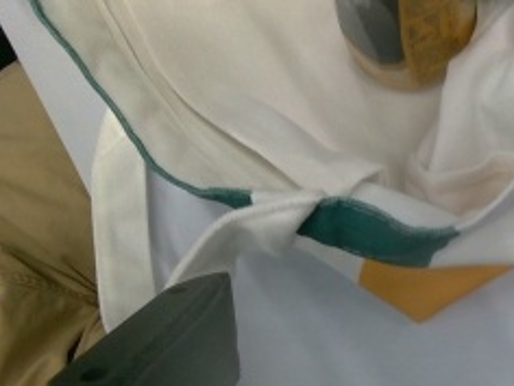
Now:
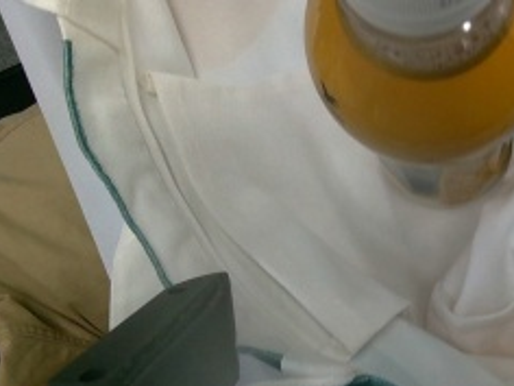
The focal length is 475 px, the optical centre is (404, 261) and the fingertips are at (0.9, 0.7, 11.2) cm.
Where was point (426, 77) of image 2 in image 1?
out of view
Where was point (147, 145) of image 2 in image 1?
[107, 26]
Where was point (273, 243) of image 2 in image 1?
[243, 120]
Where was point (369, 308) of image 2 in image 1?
[341, 168]
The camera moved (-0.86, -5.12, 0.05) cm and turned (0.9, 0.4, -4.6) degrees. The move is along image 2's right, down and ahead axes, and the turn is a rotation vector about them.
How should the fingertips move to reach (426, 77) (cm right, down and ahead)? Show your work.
In image 1: out of view, so can't triangulate
Estimated depth ≈ 11.2 cm
Right of the camera = (x − centre x) × depth ÷ focal length = (426 − 404) × 11.2 ÷ 475 = 0.5 cm
Down from the camera = (y − centre y) × depth ÷ focal length = (77 − 261) × 11.2 ÷ 475 = -4.3 cm
From the fingertips = (right, down, depth) − fingertips = (0.5, -4.3, 11.2) − (0.9, 0.7, 11.2) = (-0.4, -5.0, 0.0) cm
Would closing now pinch that exact spot? no
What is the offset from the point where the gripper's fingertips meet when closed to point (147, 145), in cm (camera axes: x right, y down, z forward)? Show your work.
In image 1: (107, 26)
Lens distortion: small
With the camera's turn undone = (107, 26) rotated by (-0.9, -0.4, 4.6) degrees = (124, 11)
Parallax in y = 11 − 145 = -134 px
Pixels from centre = 11 − 261 = -250 px
Depth = (focal length × move down − pixels from centre × move ahead) ÷ parallax = (475 × (-5.12) − (-250) × 0.05) ÷ (-134) = (-2432 − (-12.5)) ÷ (-134) = -2419.5 ÷ (-134) = 18.1 cm
Right of the camera = (x − centre x) × depth ÷ focal length = (147 − 404) × 18.1 ÷ 475 = -9.8 cm
Down from the camera = (y − centre y) × depth ÷ focal length = (145 − 261) × 18.1 ÷ 475 = -4.4 cm
From the fingertips = (right, down, depth) − fingertips = (-9.8, -4.4, 18.1) − (0.9, 0.7, 11.2) = (-10.7, -5.1, 6.9) cm
Would closing now pinch that exact spot? no
